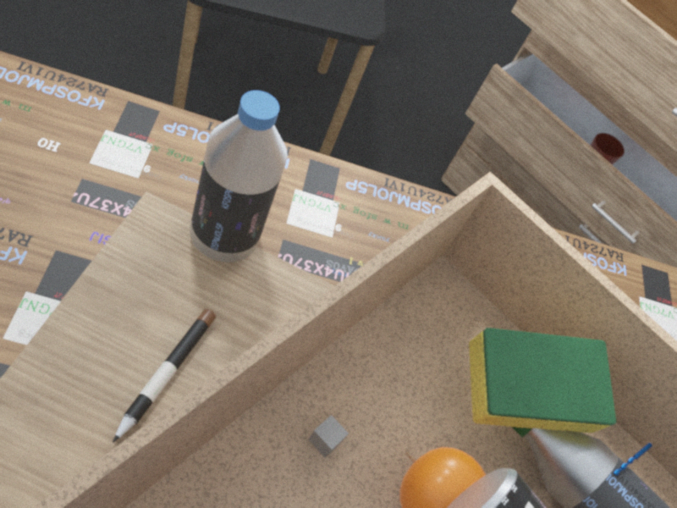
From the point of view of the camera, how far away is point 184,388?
622mm

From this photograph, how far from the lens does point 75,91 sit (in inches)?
30.15

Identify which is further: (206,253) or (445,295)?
(445,295)

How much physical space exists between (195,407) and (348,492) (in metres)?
0.181

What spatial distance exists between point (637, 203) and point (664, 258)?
13.1cm

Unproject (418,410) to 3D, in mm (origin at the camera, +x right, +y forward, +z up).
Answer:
(71, 669, -138)

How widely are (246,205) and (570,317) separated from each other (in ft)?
1.027

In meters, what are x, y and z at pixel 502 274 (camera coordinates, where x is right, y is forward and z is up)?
(0.158, 0.731, -0.020)

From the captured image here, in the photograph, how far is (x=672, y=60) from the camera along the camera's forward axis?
130.2 centimetres

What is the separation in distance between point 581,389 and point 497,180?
0.198 meters

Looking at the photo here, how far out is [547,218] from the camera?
1.902 m

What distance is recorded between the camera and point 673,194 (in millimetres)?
1762

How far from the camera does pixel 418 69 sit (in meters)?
2.340

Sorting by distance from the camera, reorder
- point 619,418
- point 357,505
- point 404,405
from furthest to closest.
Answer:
point 619,418, point 404,405, point 357,505

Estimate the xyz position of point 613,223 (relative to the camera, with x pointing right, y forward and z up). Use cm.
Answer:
(57.6, 158.5, 6.5)

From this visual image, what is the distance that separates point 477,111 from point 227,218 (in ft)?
3.966

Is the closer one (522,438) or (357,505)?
(357,505)

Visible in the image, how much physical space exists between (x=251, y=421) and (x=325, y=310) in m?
0.128

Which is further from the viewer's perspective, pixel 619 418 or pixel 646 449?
pixel 619 418

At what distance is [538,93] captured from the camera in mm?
1889

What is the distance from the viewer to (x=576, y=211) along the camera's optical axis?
5.509 ft

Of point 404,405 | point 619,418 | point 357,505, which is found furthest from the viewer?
point 619,418

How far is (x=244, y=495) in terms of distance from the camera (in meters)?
0.585
